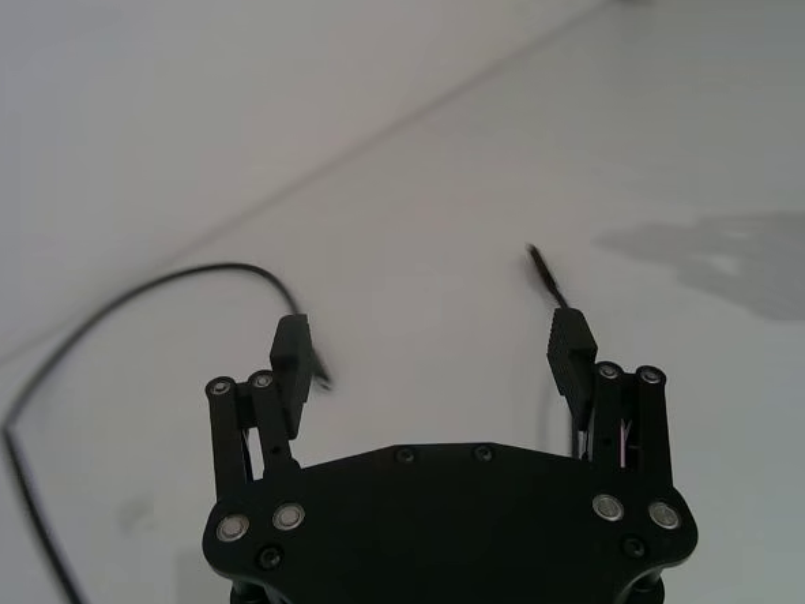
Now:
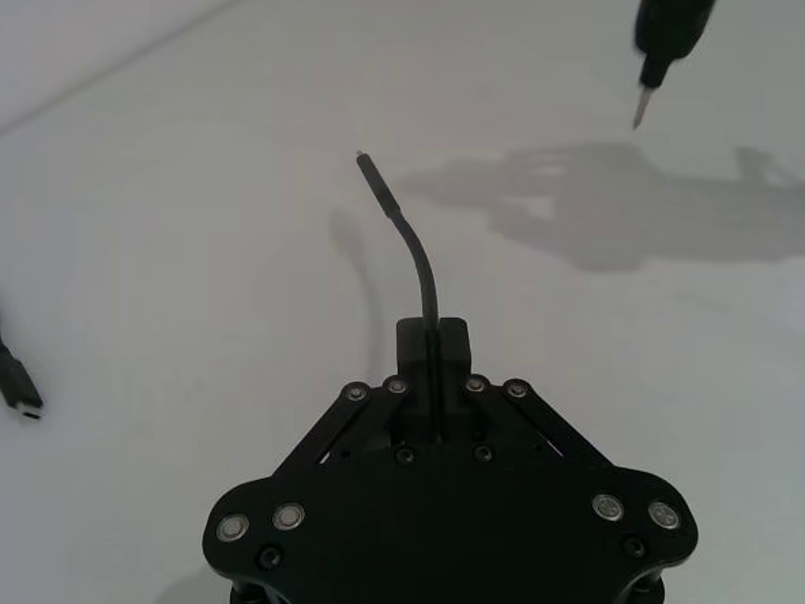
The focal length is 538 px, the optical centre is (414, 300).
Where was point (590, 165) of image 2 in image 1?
[777, 232]
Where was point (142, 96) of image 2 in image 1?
[391, 167]
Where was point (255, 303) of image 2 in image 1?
[480, 326]
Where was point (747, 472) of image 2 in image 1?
out of view
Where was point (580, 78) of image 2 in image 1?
[774, 152]
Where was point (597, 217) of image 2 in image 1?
[780, 277]
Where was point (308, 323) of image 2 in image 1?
[521, 345]
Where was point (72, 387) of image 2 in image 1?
[351, 373]
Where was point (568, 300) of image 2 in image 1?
[746, 345]
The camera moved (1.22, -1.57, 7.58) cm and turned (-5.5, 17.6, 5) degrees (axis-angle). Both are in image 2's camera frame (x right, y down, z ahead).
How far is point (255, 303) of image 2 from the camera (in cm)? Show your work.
In image 1: (480, 326)
Lens distortion: small
With the camera's turn undone = (480, 326) rotated by (5.5, -17.6, -5) degrees = (313, 275)
Shift in x = 313 - 255 = 58 px
Pixels from centre = 313 - 414 = -101 px
Depth = (focal length * move right - pixels from centre * move ahead) / shift = (538 * 1.22 - (-101) * 7.58) / 58 = (656.36 - (-765.58)) / 58 = 1421.94 / 58 = 24.5 cm
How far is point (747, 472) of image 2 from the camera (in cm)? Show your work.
In image 1: out of view, so can't triangulate
Depth by eye ≈ 17.4 cm
